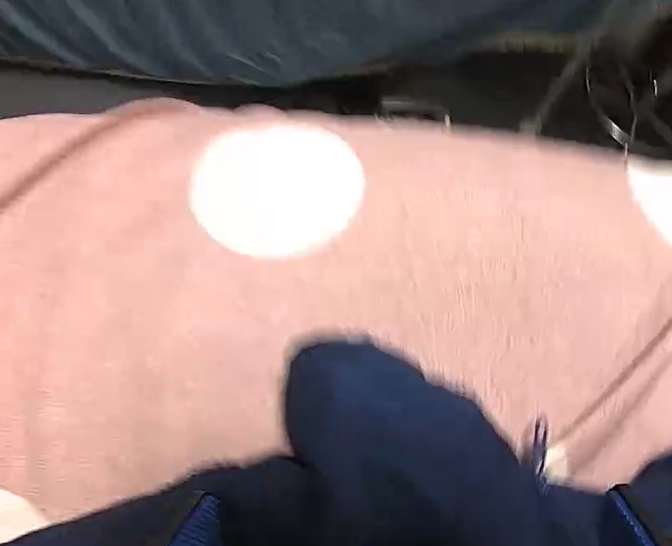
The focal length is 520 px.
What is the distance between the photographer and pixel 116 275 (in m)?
0.19

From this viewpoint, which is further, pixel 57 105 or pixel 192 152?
pixel 57 105

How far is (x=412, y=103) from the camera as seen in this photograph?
77.5 centimetres

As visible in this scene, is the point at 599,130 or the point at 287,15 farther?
the point at 599,130

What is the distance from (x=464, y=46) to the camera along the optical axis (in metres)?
0.67

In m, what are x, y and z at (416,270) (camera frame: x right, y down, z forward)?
(0.030, -0.001, 0.193)

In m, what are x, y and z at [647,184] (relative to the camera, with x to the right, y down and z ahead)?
(0.153, -0.049, 0.220)

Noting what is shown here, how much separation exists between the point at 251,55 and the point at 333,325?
73.0 cm

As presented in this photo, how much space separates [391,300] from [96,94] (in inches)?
38.88

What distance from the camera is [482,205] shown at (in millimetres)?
206

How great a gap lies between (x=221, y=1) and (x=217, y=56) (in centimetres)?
13.7

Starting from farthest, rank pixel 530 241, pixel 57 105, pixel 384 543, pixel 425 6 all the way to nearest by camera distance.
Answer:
pixel 57 105, pixel 425 6, pixel 530 241, pixel 384 543

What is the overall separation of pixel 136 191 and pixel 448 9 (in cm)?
56.0

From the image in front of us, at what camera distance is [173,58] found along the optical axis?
2.704ft

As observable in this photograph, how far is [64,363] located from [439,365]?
0.14 meters

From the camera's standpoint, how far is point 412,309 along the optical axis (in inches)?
7.36

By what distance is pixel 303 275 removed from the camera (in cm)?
19.2

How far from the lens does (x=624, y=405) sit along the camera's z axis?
0.556 feet

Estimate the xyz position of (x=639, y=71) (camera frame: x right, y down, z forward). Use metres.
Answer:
(0.641, -0.473, 0.922)

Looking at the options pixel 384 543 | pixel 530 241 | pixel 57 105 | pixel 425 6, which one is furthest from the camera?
pixel 57 105

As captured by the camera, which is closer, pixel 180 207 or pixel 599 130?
pixel 180 207

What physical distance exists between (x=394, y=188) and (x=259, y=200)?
5.5cm

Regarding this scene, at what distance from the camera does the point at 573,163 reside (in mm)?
225
